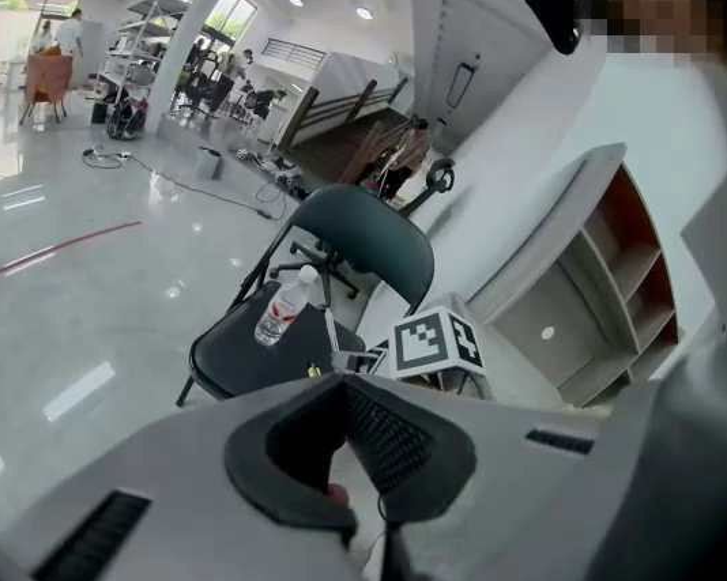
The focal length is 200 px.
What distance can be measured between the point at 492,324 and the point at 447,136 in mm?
4951

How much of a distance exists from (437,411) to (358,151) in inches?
143.06

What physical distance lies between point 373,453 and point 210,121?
4.438m

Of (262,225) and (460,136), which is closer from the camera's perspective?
(262,225)

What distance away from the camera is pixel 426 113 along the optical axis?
3639 mm

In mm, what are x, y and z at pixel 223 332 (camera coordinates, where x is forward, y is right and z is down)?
(392, -307, 98)

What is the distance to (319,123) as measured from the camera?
131.02 inches

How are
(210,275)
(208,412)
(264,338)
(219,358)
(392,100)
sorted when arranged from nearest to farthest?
(208,412) → (219,358) → (264,338) → (210,275) → (392,100)

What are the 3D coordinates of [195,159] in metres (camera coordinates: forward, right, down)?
(1.534, -1.795, -1.411)

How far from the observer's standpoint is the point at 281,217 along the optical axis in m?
1.679

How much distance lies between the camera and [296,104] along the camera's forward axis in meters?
2.656

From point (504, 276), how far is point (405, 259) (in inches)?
10.85

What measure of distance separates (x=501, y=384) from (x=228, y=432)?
0.411m

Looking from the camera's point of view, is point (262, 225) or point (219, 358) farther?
point (262, 225)

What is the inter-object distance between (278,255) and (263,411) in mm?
1488

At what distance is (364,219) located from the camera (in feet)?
1.768

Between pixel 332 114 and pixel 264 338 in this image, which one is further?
pixel 332 114

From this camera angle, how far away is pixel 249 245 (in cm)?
128.3

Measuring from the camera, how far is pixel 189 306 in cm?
73.4

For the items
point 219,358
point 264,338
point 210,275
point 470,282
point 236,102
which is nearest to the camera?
point 219,358

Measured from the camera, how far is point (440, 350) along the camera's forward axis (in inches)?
7.30

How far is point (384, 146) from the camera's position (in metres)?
3.376

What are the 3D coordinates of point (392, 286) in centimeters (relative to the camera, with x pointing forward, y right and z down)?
(58.0, 8.3, -1.1)
